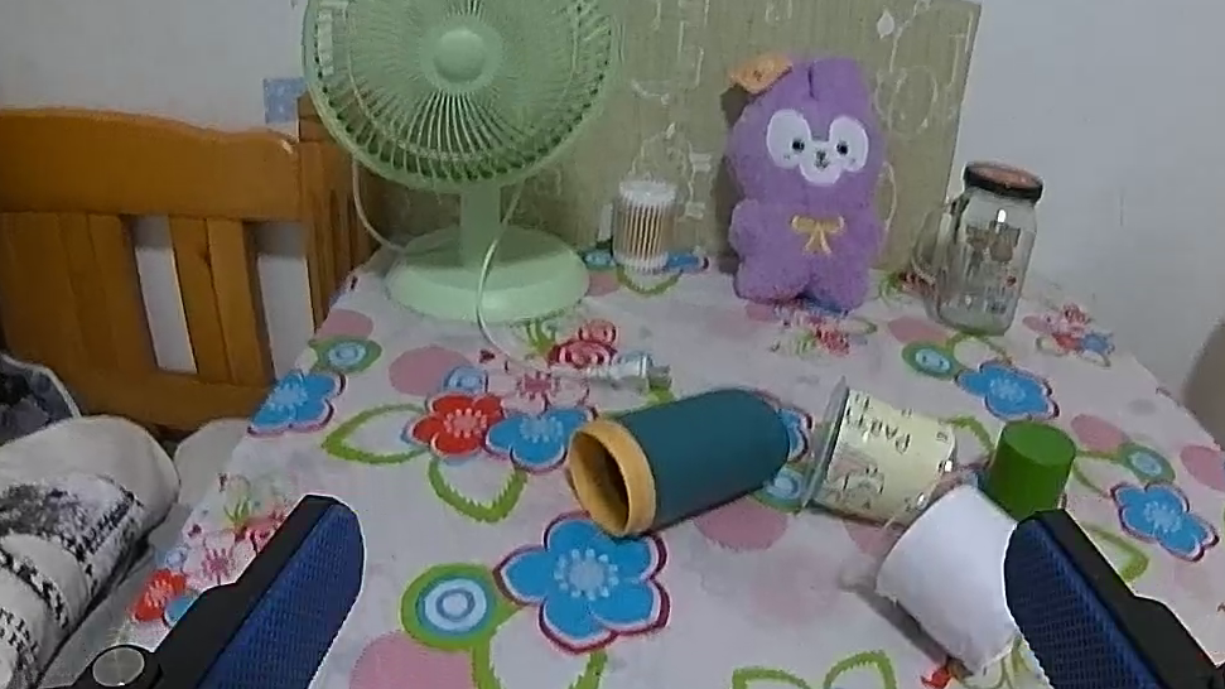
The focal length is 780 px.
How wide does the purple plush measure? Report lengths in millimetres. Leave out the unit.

122

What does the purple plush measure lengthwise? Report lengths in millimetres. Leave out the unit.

210

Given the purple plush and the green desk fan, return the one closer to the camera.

green desk fan

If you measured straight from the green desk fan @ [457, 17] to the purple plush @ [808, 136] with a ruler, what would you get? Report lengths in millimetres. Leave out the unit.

319

